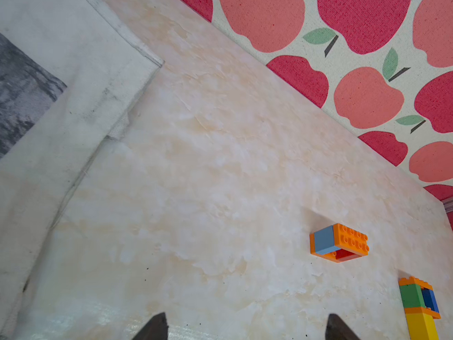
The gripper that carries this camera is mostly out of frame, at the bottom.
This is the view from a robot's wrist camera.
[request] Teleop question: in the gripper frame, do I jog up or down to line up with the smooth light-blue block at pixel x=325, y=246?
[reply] It's down in the gripper's frame.
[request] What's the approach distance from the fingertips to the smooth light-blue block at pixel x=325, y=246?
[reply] 21.6 cm forward.
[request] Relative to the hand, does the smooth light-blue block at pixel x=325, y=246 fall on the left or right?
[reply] My answer: right.
